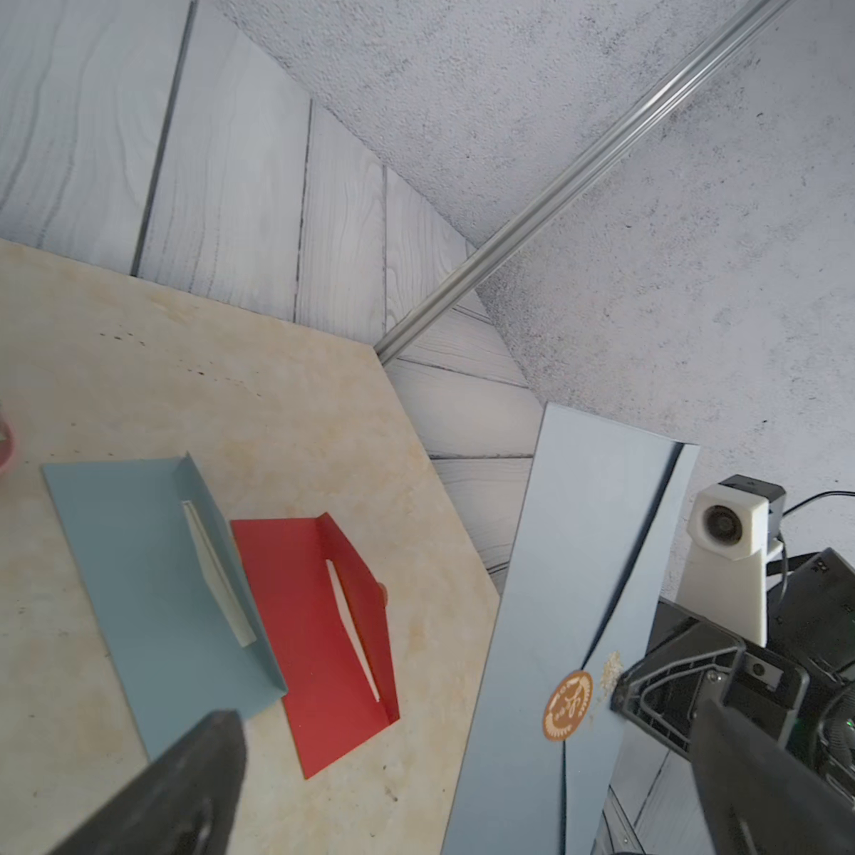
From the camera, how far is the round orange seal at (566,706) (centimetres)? 19.3 centimetres
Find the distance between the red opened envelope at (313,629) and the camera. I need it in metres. 0.462 metres
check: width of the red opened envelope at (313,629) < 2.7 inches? no
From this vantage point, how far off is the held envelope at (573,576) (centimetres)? 17.7 centimetres
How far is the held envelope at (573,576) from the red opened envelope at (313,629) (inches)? 14.1 inches
